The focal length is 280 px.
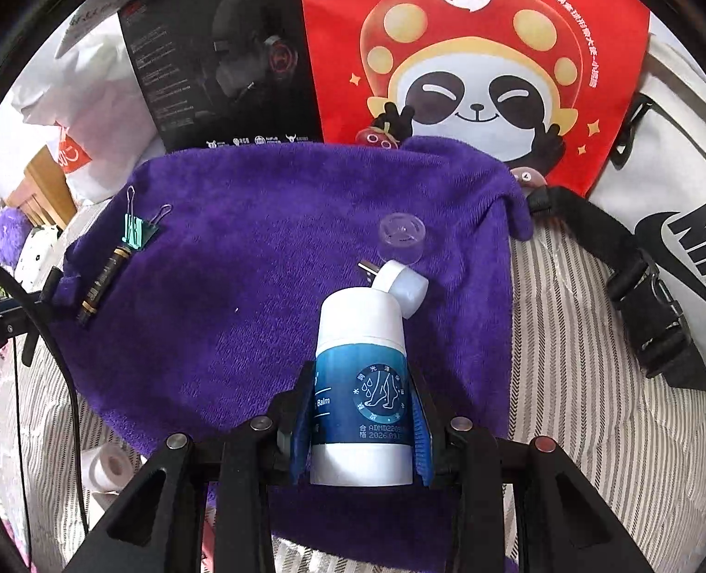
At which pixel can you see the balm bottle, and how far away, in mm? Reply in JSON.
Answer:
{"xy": [361, 390], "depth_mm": 89}

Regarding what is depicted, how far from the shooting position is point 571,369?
120 millimetres

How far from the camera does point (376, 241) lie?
0.170 metres

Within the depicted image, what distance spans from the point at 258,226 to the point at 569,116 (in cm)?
23.2

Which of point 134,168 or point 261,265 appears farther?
point 134,168

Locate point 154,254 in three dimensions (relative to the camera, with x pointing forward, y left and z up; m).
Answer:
(0.189, 0.162, 0.028)

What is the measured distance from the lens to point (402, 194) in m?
0.175

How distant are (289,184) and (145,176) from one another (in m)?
0.175

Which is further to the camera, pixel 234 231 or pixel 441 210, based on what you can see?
pixel 234 231

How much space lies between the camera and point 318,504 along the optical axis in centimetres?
9.5

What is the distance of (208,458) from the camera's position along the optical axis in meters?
0.064

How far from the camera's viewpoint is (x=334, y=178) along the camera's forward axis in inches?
7.32

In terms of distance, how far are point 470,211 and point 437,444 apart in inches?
5.20

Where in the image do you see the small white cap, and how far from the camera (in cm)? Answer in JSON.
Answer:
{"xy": [404, 284], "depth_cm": 12.8}

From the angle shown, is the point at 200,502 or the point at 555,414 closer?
the point at 200,502

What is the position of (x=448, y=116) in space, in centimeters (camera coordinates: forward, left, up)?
(15.8, -6.3, 11.5)

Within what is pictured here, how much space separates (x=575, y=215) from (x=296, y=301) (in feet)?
0.670

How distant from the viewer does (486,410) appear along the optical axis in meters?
0.087

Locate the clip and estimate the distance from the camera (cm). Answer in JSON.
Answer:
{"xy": [133, 233], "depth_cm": 18.8}

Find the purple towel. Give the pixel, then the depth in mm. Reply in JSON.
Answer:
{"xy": [245, 270], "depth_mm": 168}

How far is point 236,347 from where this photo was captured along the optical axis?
0.461 feet

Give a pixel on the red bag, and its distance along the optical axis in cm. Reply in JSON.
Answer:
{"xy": [476, 67], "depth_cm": 12.4}
